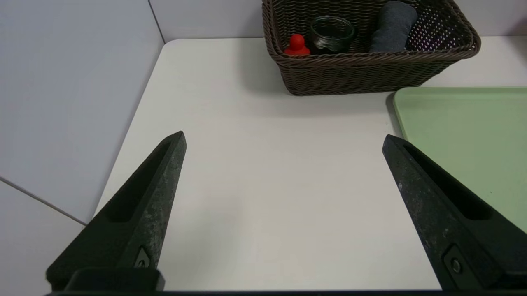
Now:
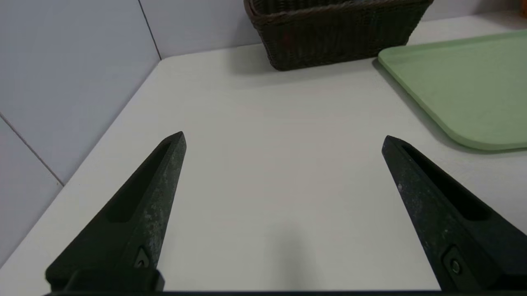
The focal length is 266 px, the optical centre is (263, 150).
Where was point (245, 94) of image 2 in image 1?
[256, 126]
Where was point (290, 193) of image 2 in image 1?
[292, 272]
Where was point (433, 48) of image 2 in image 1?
[449, 92]
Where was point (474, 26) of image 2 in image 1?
[499, 58]
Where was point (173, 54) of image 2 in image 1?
[177, 37]
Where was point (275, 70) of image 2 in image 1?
[288, 92]
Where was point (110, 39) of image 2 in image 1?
[115, 48]
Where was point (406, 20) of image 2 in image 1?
[430, 71]
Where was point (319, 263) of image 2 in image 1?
out of view
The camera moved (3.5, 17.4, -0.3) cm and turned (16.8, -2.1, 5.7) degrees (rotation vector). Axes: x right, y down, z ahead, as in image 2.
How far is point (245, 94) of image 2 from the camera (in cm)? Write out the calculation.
Same point in image 1: (256, 126)
Lens distortion: small
With the camera's turn undone = (256, 126) rotated by (-16.8, 2.1, -5.7) degrees = (267, 205)
Parallax in y = 205 - 94 = 111 px
Pixels from centre = 205 - 150 = 55 px
Depth = (focal length * move down - pixels from centre * move ahead) / parallax = (266 * 17.4 - 55 * (-0.3)) / 111 = (4628.4 - (-16.5)) / 111 = 4644.9 / 111 = 41.8 cm
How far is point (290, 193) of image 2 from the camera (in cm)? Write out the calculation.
Same point in image 1: (292, 272)
Lens distortion: small
With the camera's turn undone = (292, 272) rotated by (-16.8, 2.1, -5.7) degrees = (328, 381)
Parallax in y = 381 - 193 = 188 px
Pixels from centre = 381 - 150 = 231 px
Depth = (focal length * move down - pixels from centre * move ahead) / parallax = (266 * 17.4 - 231 * (-0.3)) / 188 = (4628.4 - (-69.3)) / 188 = 4697.7 / 188 = 25.0 cm
